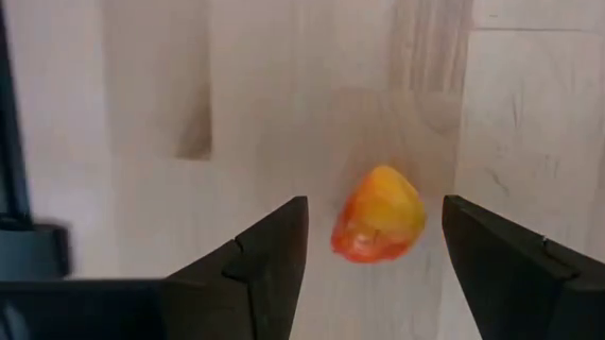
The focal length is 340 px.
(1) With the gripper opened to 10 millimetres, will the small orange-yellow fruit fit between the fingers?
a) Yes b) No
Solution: b
